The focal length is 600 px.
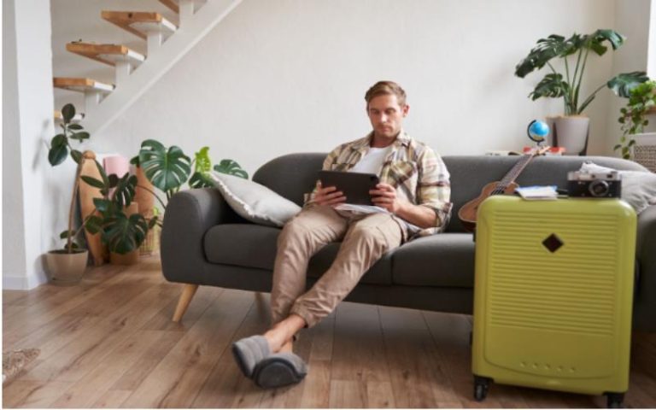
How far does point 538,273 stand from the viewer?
1.72m

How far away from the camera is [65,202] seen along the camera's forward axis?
3600 millimetres

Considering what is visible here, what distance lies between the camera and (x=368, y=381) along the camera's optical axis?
192 centimetres

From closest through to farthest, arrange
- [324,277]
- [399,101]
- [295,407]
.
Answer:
[295,407], [324,277], [399,101]

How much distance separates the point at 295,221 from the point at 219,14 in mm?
2438

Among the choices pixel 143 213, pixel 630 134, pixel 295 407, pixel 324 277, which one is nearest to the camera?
pixel 295 407

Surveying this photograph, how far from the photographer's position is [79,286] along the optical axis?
127 inches

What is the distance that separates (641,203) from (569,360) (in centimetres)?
75

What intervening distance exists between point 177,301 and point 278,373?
128 centimetres

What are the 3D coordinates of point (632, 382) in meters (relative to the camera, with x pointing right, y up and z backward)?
(0.99, -0.57, -1.93)

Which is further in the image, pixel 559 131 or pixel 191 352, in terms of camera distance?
pixel 559 131

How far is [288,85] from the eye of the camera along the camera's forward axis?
4.50 m

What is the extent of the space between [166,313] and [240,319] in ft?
1.18

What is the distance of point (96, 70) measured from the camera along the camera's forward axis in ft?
15.1

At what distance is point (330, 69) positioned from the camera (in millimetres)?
4453

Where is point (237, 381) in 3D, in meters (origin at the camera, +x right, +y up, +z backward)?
(-0.29, -0.56, -1.90)

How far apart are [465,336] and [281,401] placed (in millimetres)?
985

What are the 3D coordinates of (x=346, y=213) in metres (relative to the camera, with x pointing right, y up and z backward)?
(0.07, -0.03, -2.39)

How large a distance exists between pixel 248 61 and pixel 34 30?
164cm

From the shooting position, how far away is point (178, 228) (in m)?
2.47

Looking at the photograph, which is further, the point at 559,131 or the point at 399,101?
the point at 559,131

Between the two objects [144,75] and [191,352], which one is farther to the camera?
[144,75]

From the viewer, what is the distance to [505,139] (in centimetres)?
441
